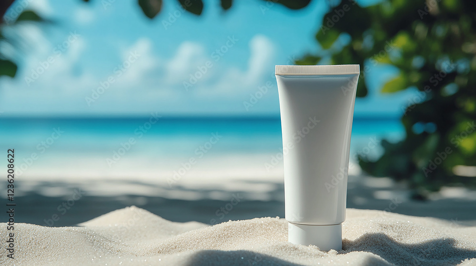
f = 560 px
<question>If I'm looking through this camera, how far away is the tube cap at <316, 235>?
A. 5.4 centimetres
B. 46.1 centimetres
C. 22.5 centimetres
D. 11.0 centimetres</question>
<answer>B.</answer>
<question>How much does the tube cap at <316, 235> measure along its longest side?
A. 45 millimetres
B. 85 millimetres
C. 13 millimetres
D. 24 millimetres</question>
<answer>A.</answer>
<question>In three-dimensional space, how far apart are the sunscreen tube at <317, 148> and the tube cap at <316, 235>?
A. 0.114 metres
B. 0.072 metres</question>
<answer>B.</answer>
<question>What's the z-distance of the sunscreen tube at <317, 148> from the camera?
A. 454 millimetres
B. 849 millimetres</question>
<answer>A.</answer>
